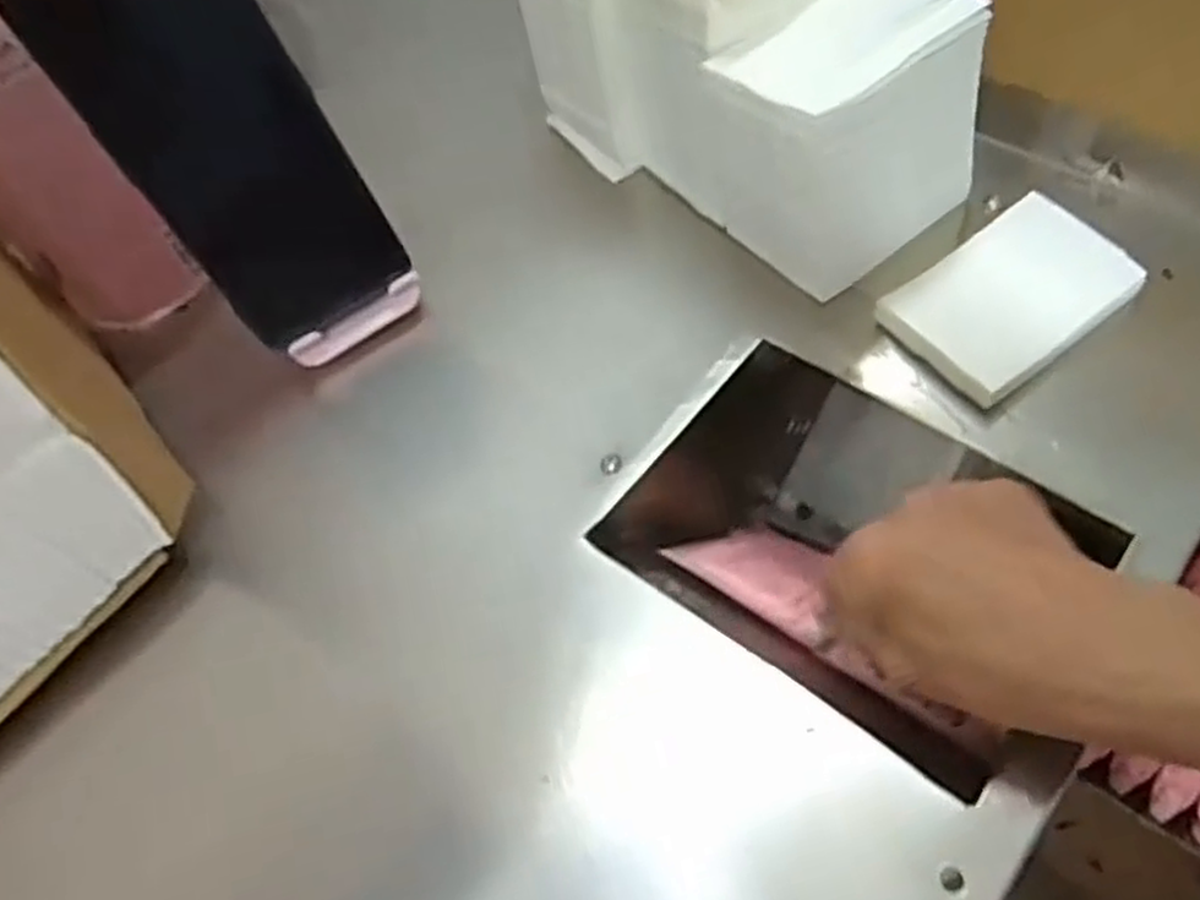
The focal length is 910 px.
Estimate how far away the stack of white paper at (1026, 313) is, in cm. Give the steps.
Edge pixels: (927, 365), (1098, 232)
True span ≈ 9.7 cm
Apparent span = √((1098 − 927)² + (365 − 232)²) = 217 px
Distance = focal length × true span / apparent span = 910 × 9.7 / 217 = 40.7 cm
